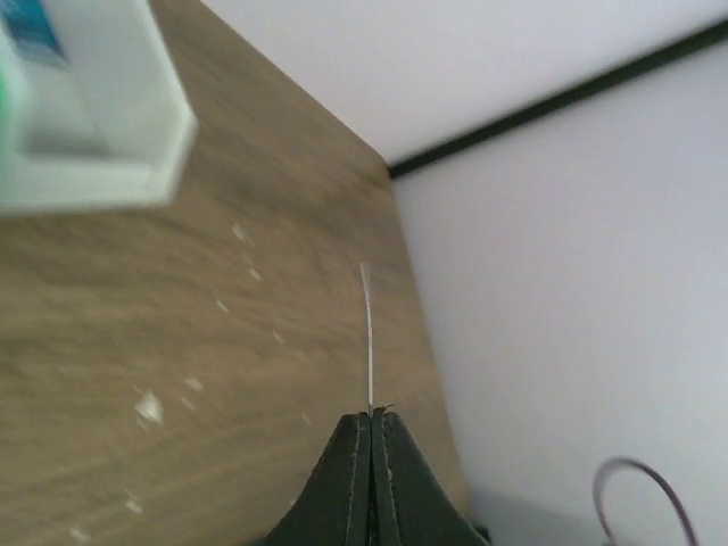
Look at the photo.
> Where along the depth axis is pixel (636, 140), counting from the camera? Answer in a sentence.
The range from the camera to pixel (636, 140) is 78.6 cm.
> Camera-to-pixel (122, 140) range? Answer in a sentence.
The camera is separated from pixel (122, 140) by 31.5 cm.
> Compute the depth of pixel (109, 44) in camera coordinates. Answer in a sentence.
Relative to the camera, pixel (109, 44) sits at a depth of 30.5 cm.
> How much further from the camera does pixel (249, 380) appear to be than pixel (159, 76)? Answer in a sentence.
Behind pixel (159, 76), at a greater camera distance, sits pixel (249, 380), by 9.2 cm.
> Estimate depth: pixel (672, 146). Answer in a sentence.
Pixel (672, 146) appears at a camera distance of 75.8 cm.
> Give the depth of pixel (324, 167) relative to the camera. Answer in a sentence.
Pixel (324, 167) appears at a camera distance of 66.8 cm.
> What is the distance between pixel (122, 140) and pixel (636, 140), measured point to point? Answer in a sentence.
distance from pixel (122, 140) to pixel (636, 140) is roughly 81.9 cm
